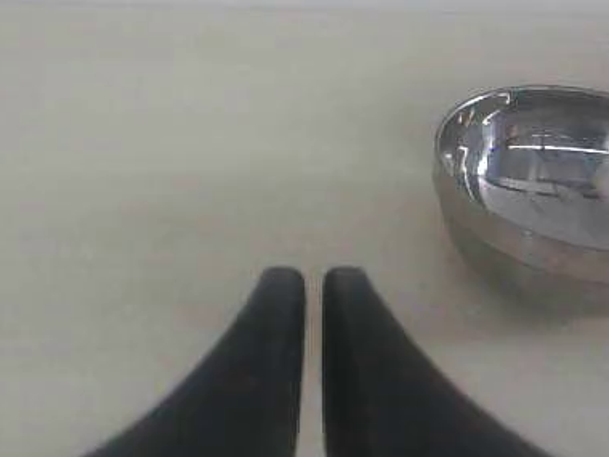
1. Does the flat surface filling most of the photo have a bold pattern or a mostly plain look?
It looks mostly plain, with only faint, soft variations in tone.
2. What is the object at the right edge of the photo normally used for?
It is normally used for holding, mixing or serving food.
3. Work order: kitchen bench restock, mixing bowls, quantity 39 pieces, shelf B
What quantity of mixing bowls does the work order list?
The work order lists 39 pieces.
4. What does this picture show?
A shiny metal bowl sits at the right on a pale surface, with two dark gripper fingers reaching in from the bottom.
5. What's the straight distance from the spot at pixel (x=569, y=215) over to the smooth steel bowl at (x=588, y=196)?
~0.017 m
